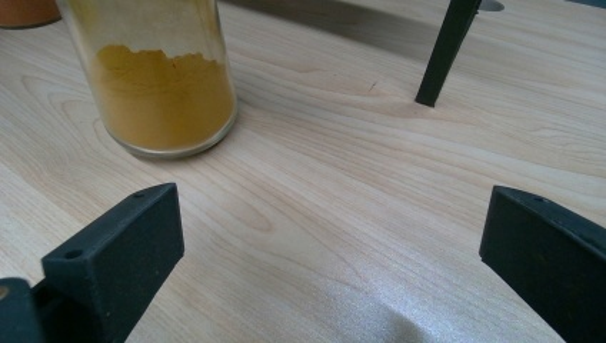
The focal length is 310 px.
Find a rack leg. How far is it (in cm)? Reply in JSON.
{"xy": [442, 49], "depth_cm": 15.3}
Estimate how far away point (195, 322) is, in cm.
9.4
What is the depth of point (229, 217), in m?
0.118
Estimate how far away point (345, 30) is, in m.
0.223
